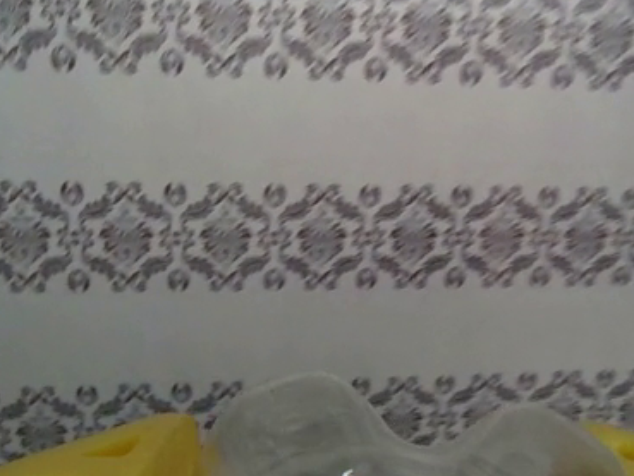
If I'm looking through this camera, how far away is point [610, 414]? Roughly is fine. 49 cm
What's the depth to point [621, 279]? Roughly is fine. 46 cm
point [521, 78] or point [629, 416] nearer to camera point [521, 78]
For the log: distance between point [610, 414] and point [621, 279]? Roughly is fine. 11 cm
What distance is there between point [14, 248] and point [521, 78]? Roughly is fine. 33 cm
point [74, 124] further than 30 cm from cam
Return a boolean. true
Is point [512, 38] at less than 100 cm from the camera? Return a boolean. true
